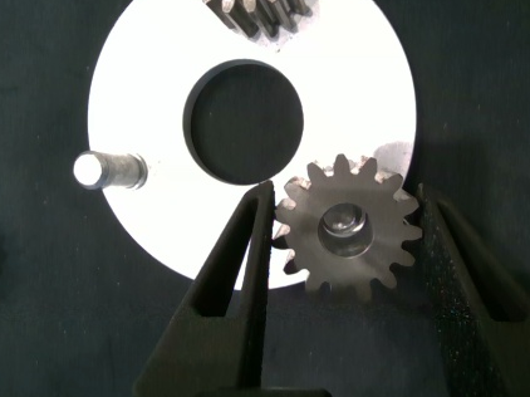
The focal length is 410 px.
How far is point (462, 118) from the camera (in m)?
0.159
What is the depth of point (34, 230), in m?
0.187
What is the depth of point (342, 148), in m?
0.161
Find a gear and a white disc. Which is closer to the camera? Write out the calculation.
Gear: pixel (344, 233), depth ≈ 12.4 cm
White disc: pixel (168, 47), depth ≈ 16.7 cm
Depths: 12.4 < 16.7
Answer: gear
